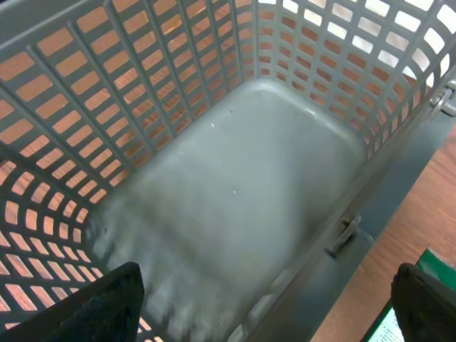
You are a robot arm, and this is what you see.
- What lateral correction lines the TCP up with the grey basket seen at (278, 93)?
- Right: 2.0 centimetres.
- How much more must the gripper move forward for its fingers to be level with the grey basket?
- 43.4 centimetres.
